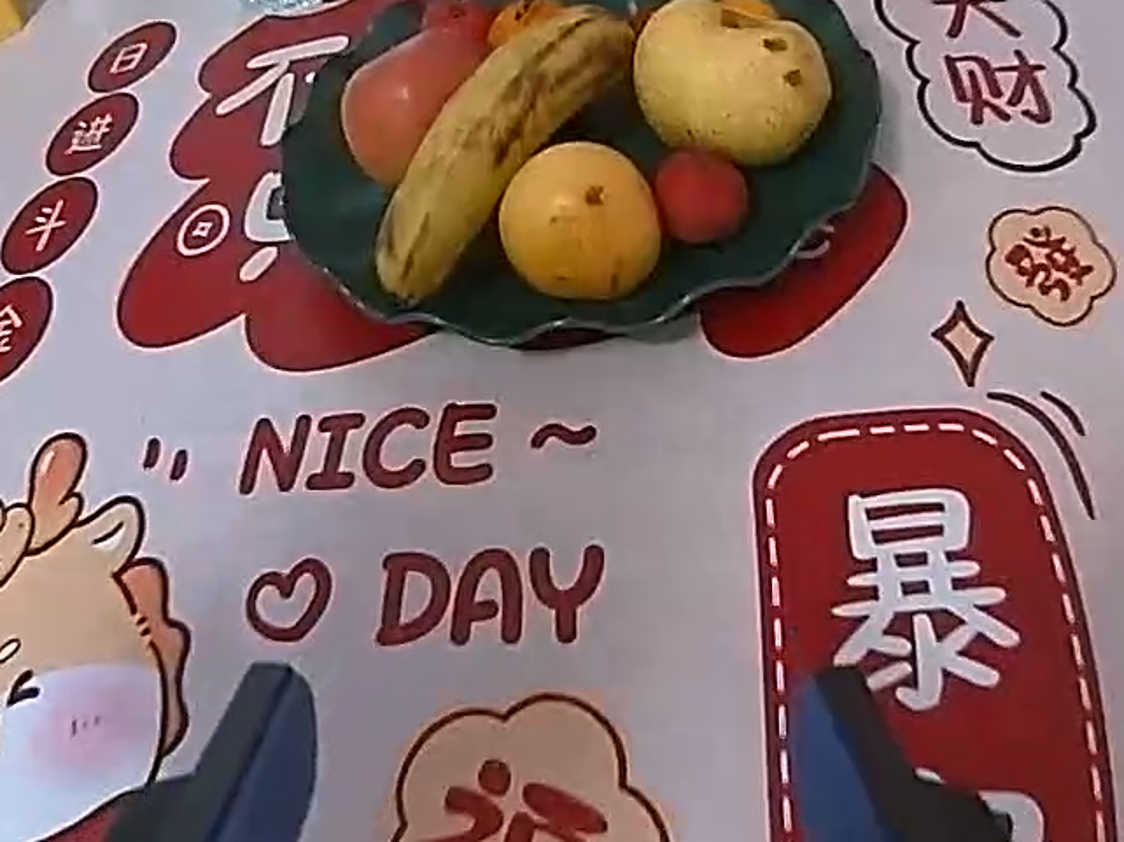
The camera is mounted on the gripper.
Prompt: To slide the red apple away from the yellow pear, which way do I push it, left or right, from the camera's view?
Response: left

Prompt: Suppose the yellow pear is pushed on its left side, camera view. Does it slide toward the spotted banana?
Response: no

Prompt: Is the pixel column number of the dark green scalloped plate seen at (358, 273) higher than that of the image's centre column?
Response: no

